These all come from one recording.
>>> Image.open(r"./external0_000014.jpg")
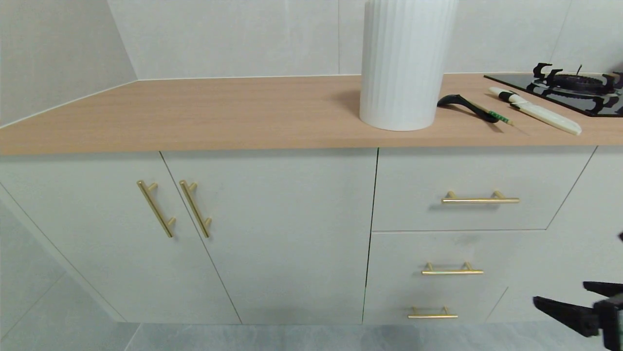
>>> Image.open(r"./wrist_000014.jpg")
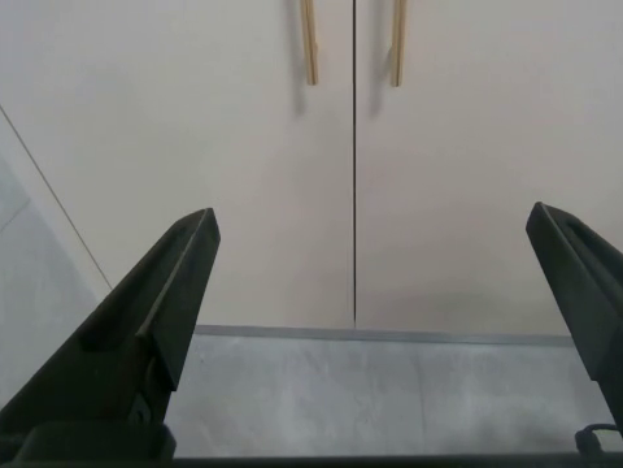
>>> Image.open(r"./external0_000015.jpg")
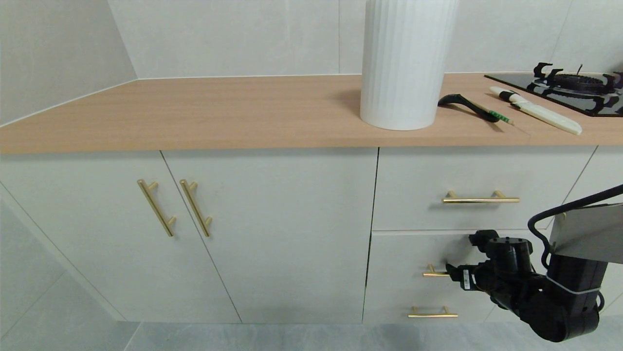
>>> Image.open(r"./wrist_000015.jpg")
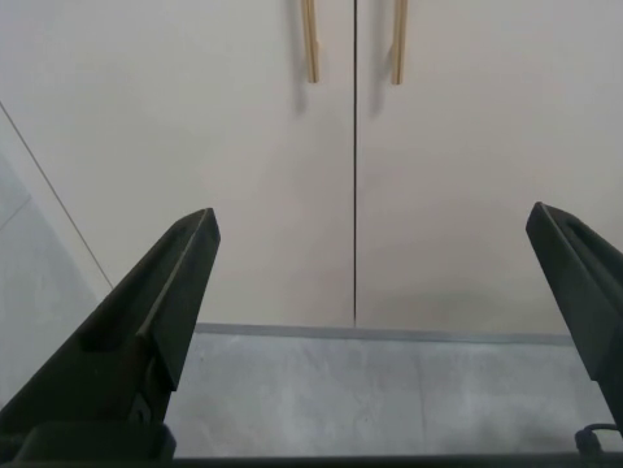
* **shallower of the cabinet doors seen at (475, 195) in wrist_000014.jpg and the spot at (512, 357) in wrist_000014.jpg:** the cabinet doors seen at (475, 195) in wrist_000014.jpg
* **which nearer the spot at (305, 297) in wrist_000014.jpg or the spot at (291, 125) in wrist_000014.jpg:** the spot at (291, 125) in wrist_000014.jpg
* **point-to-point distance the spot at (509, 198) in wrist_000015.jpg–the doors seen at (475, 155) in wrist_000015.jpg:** 82 mm
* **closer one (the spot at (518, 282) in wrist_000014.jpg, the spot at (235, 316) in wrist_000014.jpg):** the spot at (518, 282) in wrist_000014.jpg
